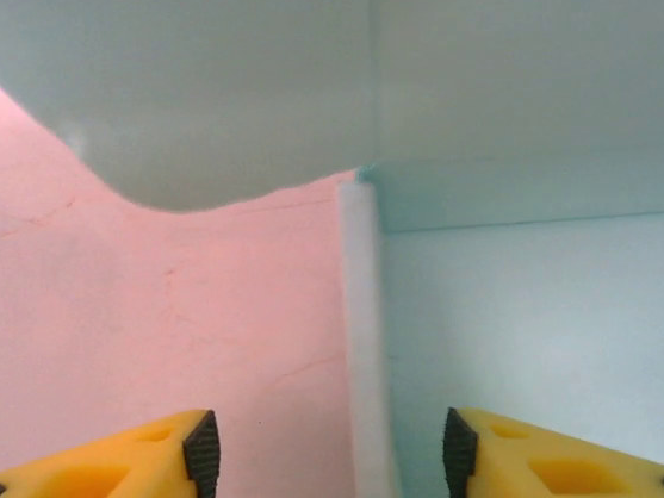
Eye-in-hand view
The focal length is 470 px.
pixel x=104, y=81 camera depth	158 millimetres
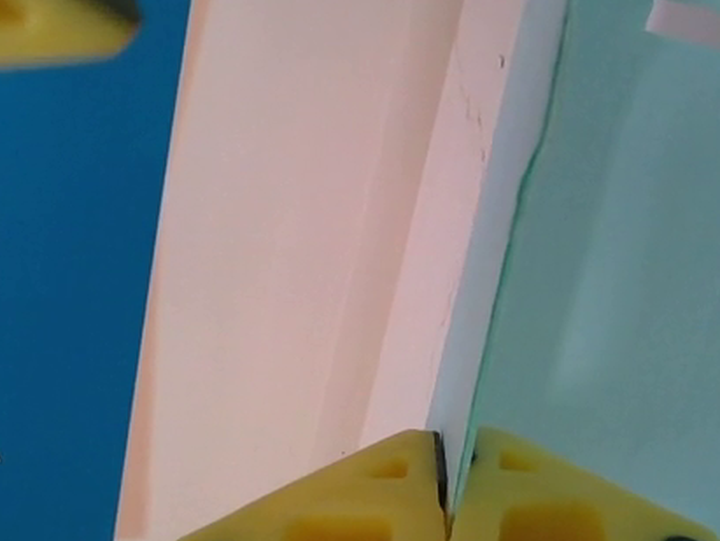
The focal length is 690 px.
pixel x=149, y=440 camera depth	398 millimetres
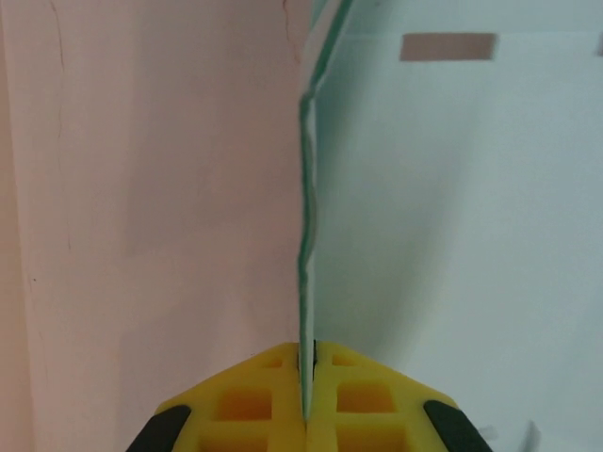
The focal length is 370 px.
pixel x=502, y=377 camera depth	159 millimetres
